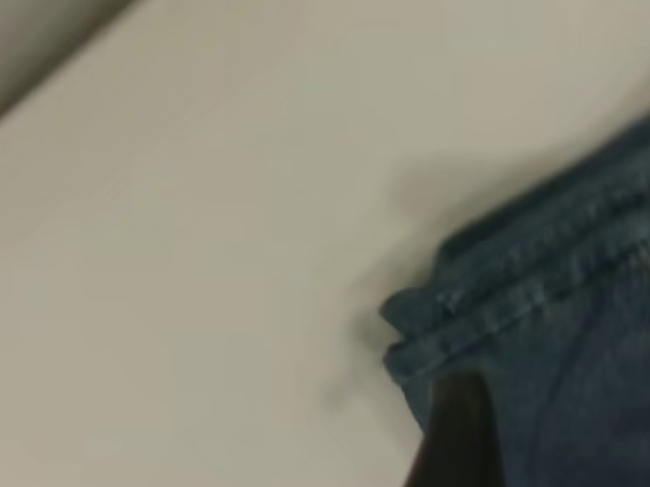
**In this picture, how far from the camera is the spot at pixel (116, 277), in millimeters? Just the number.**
435

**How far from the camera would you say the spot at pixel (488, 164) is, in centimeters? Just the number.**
40.5

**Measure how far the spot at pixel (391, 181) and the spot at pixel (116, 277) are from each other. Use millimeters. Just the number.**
140

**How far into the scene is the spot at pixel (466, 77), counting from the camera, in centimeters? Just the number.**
41.2

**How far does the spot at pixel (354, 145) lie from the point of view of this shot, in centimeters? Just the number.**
41.9

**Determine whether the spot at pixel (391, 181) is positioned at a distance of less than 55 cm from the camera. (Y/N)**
Y

